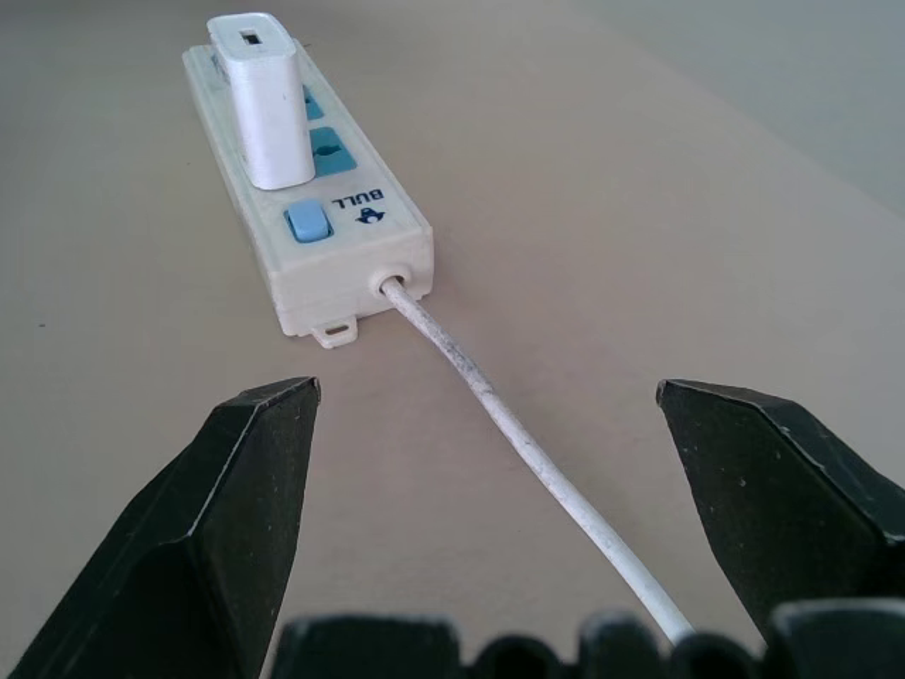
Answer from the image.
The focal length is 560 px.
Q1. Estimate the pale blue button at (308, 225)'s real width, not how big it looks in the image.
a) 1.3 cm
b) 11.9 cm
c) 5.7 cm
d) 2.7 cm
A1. a

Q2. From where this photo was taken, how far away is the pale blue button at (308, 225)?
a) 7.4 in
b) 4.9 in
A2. a

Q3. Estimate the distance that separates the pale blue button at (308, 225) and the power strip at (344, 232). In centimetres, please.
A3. 1.2 cm.

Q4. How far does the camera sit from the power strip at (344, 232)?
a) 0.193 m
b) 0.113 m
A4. a

